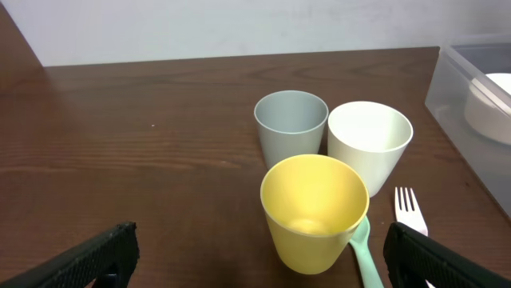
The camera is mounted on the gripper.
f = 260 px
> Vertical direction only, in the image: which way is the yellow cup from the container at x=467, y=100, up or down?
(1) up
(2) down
(2) down
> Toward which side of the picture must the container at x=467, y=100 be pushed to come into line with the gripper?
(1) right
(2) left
(2) left
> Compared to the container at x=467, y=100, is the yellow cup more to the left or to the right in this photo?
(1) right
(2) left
(2) left
